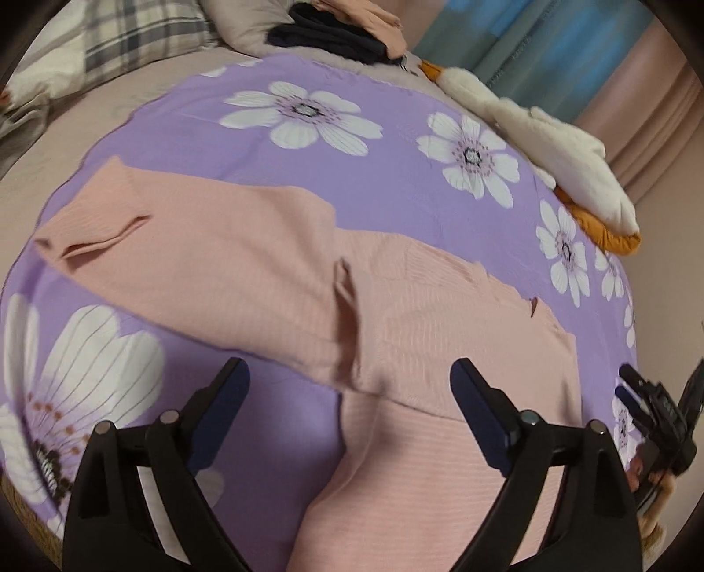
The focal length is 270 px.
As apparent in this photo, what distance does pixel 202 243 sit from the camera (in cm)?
17.0

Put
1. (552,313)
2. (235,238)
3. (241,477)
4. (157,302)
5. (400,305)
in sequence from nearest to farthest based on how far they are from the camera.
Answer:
(241,477)
(157,302)
(235,238)
(400,305)
(552,313)

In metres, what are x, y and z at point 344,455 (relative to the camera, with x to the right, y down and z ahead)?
(-0.005, 0.099, 0.138)

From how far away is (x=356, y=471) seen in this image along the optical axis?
133mm

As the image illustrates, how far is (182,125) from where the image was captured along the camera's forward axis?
0.23 meters

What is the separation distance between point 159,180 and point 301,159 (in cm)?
15.2

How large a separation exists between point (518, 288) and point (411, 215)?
0.18m

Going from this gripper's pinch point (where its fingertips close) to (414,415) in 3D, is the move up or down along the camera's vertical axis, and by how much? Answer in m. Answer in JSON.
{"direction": "down", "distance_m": 0.052}

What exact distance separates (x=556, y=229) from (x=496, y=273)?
1.031 feet

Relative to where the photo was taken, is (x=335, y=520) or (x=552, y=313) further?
(x=552, y=313)

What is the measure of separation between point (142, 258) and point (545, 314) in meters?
0.45

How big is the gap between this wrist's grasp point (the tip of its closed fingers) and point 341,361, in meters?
0.04

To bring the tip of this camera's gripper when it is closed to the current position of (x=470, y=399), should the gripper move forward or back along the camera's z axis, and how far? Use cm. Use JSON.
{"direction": "back", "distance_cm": 4.2}

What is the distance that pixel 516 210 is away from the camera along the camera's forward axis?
42.7 centimetres

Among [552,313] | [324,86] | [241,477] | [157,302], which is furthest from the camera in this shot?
[324,86]

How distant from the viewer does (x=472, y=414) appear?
0.276ft

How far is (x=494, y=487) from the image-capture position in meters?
0.16

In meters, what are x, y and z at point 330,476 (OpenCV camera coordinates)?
(-0.013, 0.111, 0.131)

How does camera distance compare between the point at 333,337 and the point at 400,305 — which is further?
the point at 400,305

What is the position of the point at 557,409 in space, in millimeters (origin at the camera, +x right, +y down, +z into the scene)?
(240, 142, 226)

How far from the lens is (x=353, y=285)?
181 millimetres

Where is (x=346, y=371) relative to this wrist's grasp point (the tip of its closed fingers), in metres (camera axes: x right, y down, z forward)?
(-0.004, 0.017, 0.033)

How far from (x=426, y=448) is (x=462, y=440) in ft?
0.12

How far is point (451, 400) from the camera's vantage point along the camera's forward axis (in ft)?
0.59

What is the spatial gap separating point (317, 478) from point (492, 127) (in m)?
0.88

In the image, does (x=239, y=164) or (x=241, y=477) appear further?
(x=239, y=164)

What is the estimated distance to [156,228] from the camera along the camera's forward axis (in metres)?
0.16
